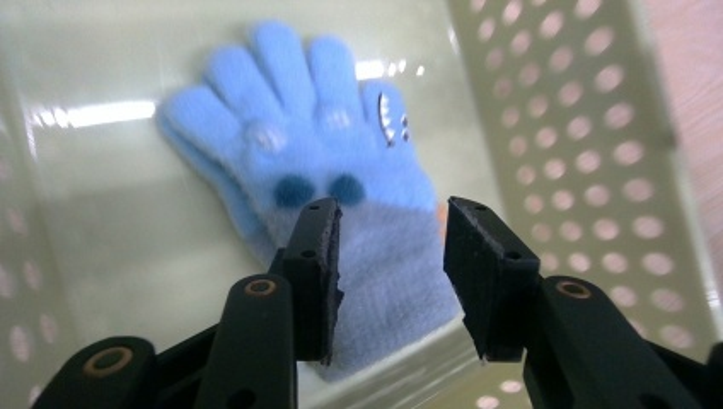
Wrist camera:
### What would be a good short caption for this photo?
Blue and grey knitted gloves lie in a pale green plastic basket beneath a black gripper.

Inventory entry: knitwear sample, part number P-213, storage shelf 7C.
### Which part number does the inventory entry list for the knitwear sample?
P-213

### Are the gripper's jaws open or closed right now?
They are open

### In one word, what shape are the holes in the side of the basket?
Round

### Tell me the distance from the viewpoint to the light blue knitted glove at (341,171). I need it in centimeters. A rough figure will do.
13cm

